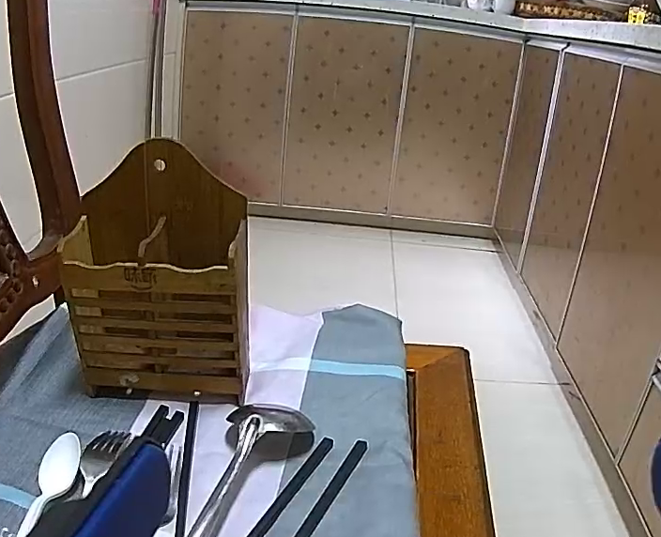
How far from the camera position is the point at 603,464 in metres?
0.977

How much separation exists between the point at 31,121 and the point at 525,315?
138.5 cm

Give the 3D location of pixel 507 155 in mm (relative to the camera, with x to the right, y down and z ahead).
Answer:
(602, -393, 1903)

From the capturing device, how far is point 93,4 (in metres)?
1.175

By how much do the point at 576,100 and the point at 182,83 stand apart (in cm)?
131.5

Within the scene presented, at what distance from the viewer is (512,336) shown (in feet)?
4.789

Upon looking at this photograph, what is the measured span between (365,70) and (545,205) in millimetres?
782

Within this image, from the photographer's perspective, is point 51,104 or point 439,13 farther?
point 439,13

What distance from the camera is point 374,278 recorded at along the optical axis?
1.714 metres

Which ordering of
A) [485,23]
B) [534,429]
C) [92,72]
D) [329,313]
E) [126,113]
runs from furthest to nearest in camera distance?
[485,23], [126,113], [92,72], [534,429], [329,313]

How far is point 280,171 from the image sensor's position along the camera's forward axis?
204.0cm

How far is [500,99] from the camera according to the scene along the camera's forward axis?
1.853m

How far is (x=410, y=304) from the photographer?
158.7 centimetres

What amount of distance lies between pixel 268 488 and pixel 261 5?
1.753 metres

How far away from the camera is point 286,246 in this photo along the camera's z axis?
1.902 metres

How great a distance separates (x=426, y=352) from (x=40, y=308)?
0.406 metres

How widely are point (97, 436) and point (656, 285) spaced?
0.846m

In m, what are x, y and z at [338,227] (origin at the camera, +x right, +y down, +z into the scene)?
(0.028, -0.146, 2.073)

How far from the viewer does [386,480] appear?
38.6 centimetres

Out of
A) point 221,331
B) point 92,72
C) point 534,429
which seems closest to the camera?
point 221,331

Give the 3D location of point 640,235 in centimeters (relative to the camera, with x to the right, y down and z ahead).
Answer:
(54.6, -6.1, 92.1)

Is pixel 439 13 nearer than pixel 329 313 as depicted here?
No

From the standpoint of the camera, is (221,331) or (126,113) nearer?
(221,331)
